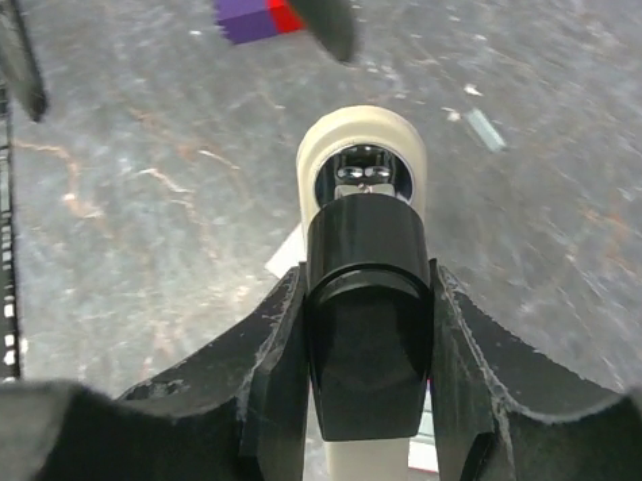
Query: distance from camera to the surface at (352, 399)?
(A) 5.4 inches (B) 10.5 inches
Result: A
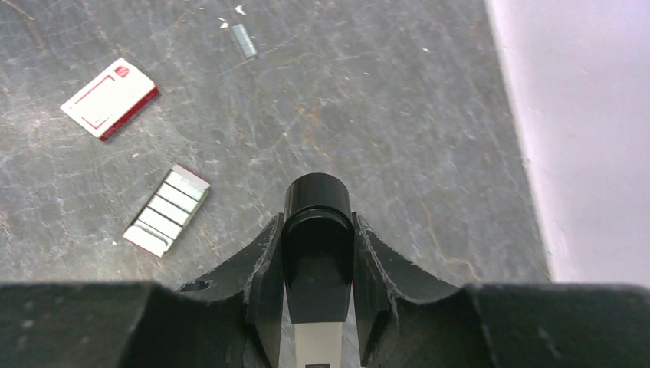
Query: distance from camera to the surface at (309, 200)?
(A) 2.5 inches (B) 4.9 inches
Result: B
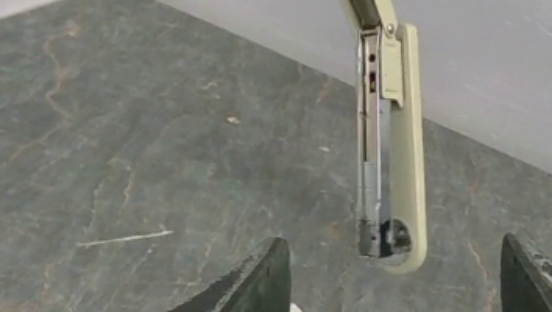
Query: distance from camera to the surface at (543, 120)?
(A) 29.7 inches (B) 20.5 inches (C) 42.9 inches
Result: A
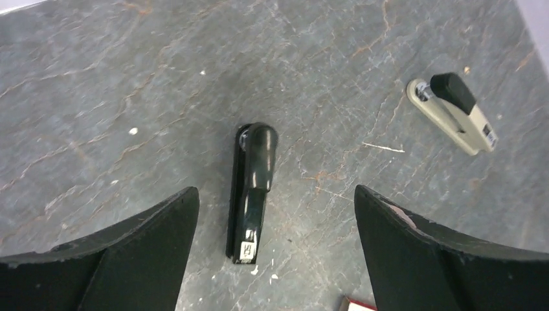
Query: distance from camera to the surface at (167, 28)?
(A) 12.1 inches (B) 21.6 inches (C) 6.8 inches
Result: A
